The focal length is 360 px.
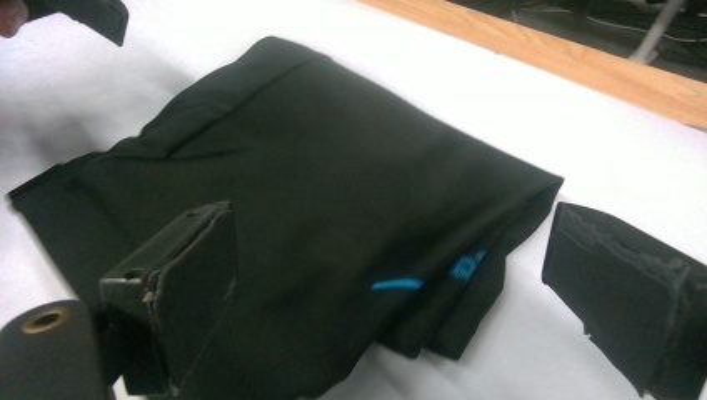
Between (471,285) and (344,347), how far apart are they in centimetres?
6.3

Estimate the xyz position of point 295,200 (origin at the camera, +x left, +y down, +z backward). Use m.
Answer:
(0.031, 0.001, -0.196)

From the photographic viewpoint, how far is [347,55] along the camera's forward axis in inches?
11.97

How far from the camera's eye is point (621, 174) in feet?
0.685

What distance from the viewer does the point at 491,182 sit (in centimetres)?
19.5

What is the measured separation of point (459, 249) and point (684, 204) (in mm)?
130

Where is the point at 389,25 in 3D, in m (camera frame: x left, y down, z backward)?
(-0.034, -0.161, -0.335)

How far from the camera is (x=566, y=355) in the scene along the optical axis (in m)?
0.146

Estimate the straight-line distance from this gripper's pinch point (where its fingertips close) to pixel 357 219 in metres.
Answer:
0.074

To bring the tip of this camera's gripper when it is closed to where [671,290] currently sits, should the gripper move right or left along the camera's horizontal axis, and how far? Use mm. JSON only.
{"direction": "right", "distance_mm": 44}

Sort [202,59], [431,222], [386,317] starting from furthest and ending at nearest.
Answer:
[202,59] → [431,222] → [386,317]

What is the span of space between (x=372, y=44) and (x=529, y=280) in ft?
0.774

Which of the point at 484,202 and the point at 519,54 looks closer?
the point at 484,202

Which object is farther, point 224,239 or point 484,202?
point 484,202

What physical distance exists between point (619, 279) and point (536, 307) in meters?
0.100

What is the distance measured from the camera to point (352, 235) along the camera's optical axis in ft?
0.592

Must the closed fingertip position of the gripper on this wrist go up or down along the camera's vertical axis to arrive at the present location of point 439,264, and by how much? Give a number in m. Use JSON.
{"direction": "down", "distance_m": 0.023}

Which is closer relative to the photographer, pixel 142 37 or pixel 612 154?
pixel 612 154

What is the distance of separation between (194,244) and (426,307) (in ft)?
0.375

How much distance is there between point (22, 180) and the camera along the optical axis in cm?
22.8

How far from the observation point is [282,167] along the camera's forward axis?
21.2cm

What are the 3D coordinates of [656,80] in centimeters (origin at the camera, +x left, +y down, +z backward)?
(-25.2, -9.9, -29.9)

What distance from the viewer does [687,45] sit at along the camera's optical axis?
52.04 inches

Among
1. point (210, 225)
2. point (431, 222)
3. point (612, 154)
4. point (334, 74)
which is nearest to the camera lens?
point (210, 225)

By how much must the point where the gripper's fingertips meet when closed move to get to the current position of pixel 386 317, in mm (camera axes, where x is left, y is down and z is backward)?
(-5, 44, -43)

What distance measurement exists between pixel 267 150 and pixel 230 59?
0.137 metres

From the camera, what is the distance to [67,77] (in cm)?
30.5
